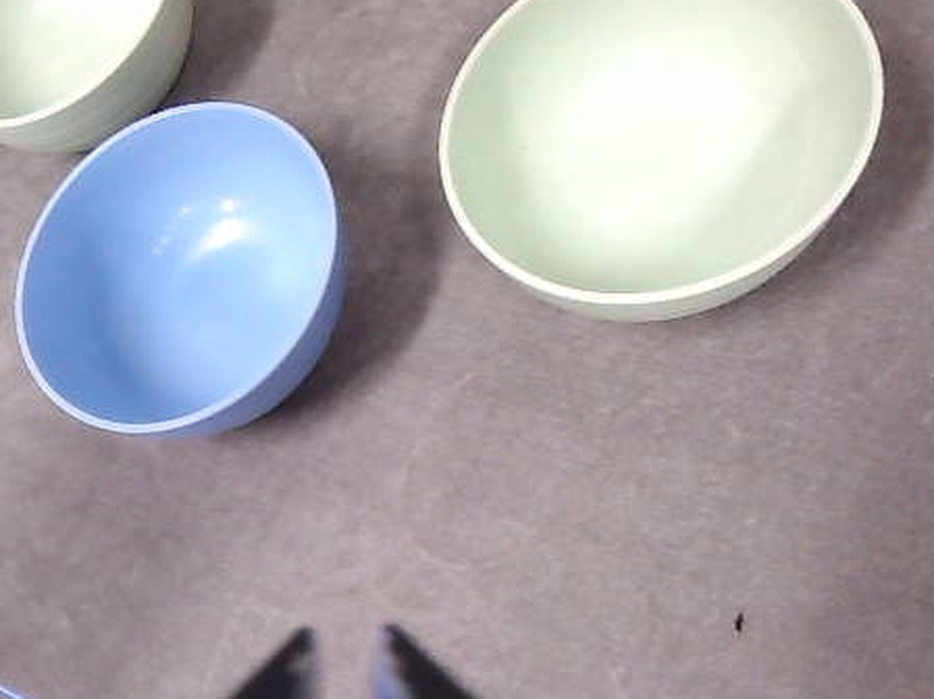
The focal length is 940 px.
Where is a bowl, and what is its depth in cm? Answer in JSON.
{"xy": [654, 134], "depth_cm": 35.9}
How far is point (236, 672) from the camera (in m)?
0.358
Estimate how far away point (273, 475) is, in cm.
37.8
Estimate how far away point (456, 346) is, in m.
0.367
